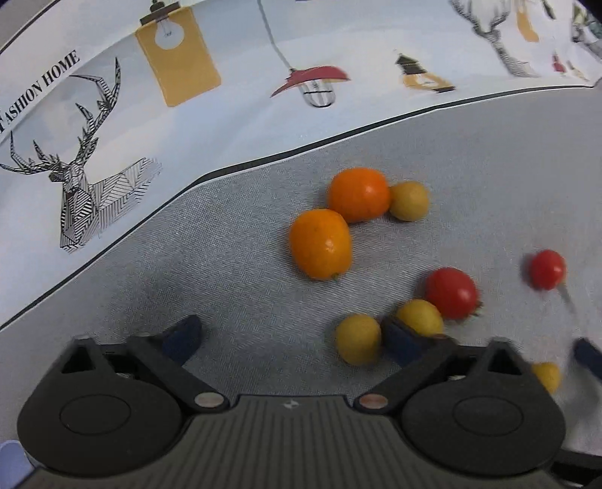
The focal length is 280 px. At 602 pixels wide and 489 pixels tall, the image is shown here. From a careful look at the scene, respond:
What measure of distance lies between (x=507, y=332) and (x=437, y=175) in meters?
0.125

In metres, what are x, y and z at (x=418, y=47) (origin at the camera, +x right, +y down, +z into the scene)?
(0.157, -0.258, 0.256)

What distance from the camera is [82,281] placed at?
174mm

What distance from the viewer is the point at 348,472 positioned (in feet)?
0.127

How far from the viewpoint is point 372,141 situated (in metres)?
0.204

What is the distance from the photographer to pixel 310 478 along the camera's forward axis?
38 mm

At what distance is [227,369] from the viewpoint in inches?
5.72

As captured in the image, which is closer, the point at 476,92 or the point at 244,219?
the point at 244,219

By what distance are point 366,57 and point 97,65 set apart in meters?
0.285

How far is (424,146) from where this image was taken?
200 mm

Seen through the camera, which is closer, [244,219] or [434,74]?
[244,219]

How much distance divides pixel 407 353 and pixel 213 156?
18.6 centimetres

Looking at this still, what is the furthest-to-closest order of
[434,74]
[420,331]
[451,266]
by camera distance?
[434,74], [451,266], [420,331]

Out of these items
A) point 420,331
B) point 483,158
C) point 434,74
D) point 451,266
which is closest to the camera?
point 420,331

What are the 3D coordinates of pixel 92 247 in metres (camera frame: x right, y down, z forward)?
(-0.163, -0.004, 0.185)

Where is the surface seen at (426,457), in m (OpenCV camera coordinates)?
(0.026, 0.041, 0.040)

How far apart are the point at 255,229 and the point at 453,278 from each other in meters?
0.123

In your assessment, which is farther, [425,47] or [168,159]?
[425,47]

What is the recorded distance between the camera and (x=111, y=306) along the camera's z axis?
0.537 feet

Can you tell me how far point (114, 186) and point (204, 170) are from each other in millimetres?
96

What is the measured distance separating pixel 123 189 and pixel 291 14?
24.7cm

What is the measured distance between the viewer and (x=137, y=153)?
0.221 meters

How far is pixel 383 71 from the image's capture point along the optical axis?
9.39 inches
